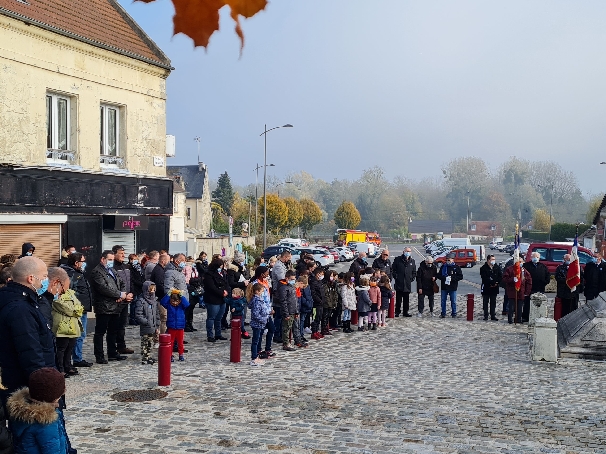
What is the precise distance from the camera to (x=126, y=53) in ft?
62.5

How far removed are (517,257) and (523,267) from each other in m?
1.02

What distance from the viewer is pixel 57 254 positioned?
17483mm

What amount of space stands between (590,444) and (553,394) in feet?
8.45

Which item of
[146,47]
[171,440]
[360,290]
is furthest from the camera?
[146,47]

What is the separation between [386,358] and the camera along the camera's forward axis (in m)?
13.0

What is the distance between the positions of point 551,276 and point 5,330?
32.3 m

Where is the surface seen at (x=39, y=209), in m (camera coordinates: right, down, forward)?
(-6.58, -0.43, 16.58)

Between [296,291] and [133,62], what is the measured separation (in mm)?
9603

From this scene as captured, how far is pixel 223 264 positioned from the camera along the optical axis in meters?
14.9

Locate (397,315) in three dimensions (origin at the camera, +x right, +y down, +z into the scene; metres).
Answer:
(3.01, 2.83, 21.11)

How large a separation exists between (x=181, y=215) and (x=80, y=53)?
161ft

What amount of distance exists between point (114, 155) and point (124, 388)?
11068 millimetres

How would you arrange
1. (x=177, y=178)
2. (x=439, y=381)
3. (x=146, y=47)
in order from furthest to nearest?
(x=177, y=178) > (x=146, y=47) > (x=439, y=381)

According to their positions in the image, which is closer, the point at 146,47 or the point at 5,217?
the point at 5,217

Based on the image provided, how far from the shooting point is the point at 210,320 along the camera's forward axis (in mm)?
14590

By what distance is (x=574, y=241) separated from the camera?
16.8 m

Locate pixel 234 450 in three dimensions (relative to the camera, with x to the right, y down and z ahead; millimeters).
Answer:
(-730, 2391, 6970)

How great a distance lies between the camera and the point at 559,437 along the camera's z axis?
7.75 m

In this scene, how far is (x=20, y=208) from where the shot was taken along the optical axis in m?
16.0

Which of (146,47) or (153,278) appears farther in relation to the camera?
(146,47)

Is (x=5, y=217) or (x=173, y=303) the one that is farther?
(x=5, y=217)

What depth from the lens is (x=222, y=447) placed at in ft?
23.1
